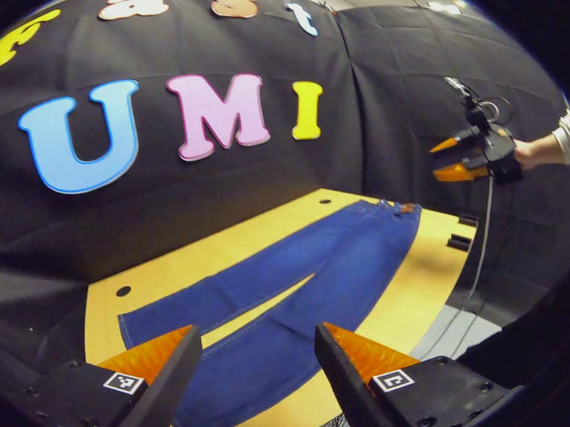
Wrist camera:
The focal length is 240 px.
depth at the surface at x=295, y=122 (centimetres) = 88.3
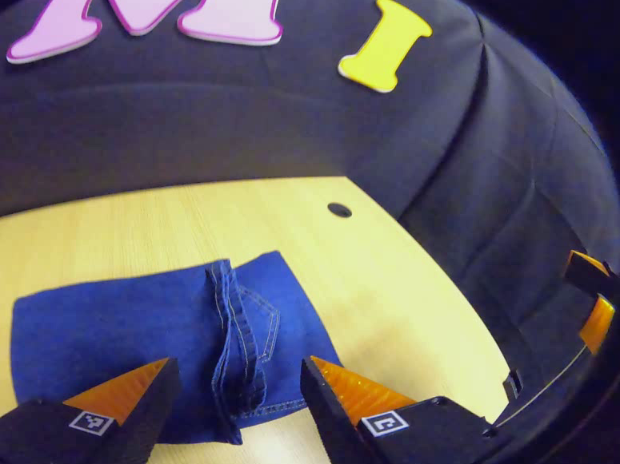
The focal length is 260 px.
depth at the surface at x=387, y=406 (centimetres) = 8.1
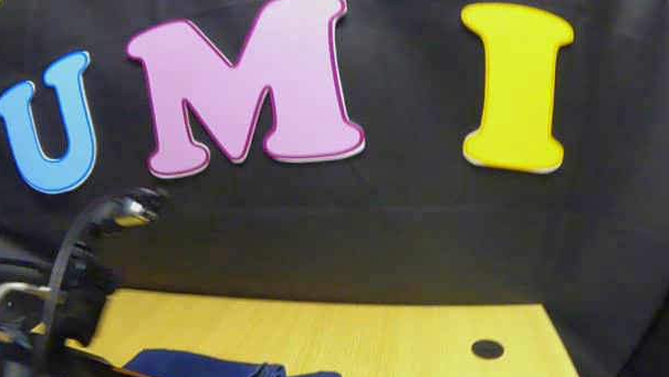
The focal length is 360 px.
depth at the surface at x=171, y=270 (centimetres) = 66.4
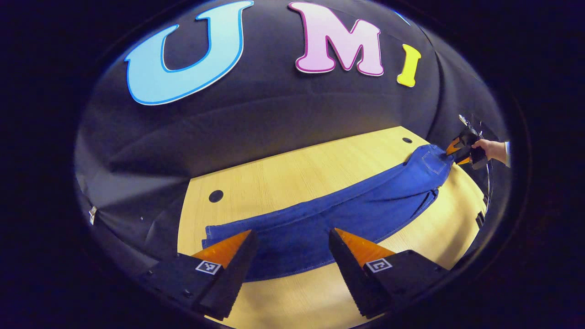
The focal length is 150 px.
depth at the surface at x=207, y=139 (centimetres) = 36.5
